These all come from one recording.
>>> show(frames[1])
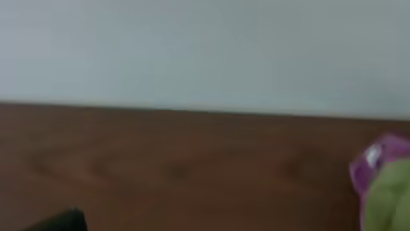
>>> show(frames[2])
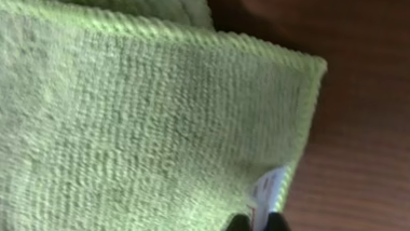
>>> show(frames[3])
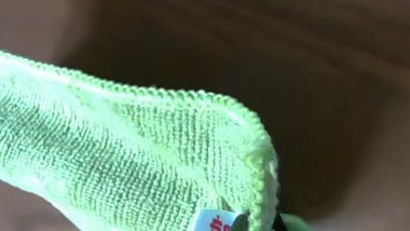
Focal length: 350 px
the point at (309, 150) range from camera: 25.7 centimeters
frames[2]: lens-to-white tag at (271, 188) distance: 11.7 centimeters
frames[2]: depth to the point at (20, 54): 11.3 centimeters
